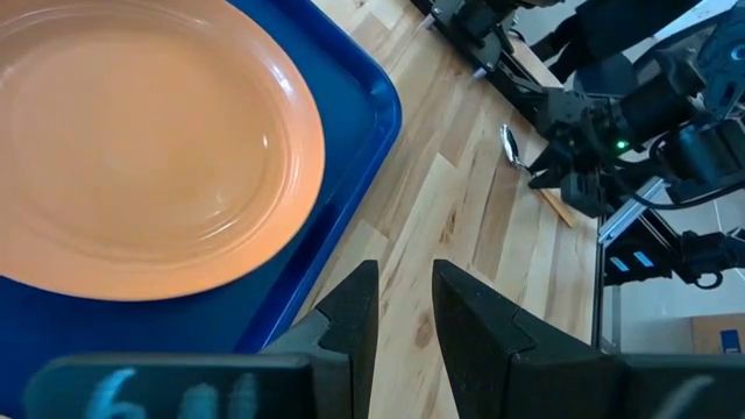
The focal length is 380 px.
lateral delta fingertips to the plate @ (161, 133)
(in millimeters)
left by 169

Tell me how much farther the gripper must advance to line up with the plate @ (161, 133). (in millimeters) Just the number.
183

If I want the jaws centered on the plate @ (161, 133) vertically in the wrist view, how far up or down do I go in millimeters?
up by 16

